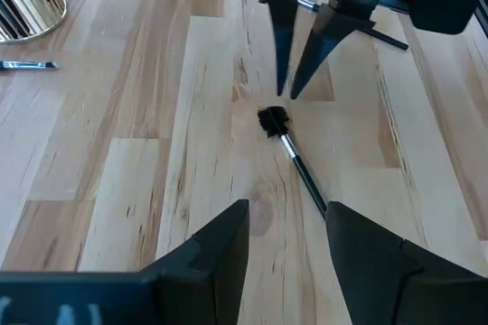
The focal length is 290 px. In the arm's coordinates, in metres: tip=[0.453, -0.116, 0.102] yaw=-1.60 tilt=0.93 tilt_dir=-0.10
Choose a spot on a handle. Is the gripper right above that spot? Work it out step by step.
Handle: pixel (299, 165)
Where the gripper would land: (269, 272)
Gap right in the picture: about 0.022 m
Gap up in the picture: about 0.076 m
Picture right, in the arm's axes = (cos(yaw), sin(yaw)) = (cos(-1.60), sin(-1.60)) = (-0.029, -1.000)
Picture up, in the arm's axes = (-sin(yaw), cos(yaw)) = (1.000, -0.029)
Move = gap right * picture right + gap up * picture up = 0.022 * (-0.029, -1.000) + 0.076 * (1.000, -0.029) = (0.075, -0.024) m
Goal = tip + move = (0.453, -0.116) + (0.075, -0.024) = (0.528, -0.140) m
Distance to move = sqrt(0.075^2 + (-0.024)^2) = 0.079 m
Lined up (within 0.02 m)? 0.079 >= 0.02, so no
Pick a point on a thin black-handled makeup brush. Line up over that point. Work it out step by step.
Thin black-handled makeup brush: pixel (274, 117)
Where the gripper would land: (269, 272)
Gap right in the picture: about 0.003 m
Gap up in the picture: about 0.117 m
Picture right, in the arm's axes = (cos(yaw), sin(yaw)) = (cos(-1.60), sin(-1.60)) = (-0.029, -1.000)
Picture up, in the arm's axes = (-sin(yaw), cos(yaw)) = (1.000, -0.029)
Move = gap right * picture right + gap up * picture up = 0.003 * (-0.029, -1.000) + 0.117 * (1.000, -0.029) = (0.117, -0.006) m
Goal = tip + move = (0.453, -0.116) + (0.117, -0.006) = (0.570, -0.122) m
Distance to move = sqrt(0.117^2 + (-0.006)^2) = 0.117 m
Lined up before moving (within 0.02 m)? 0.117 >= 0.02, so no
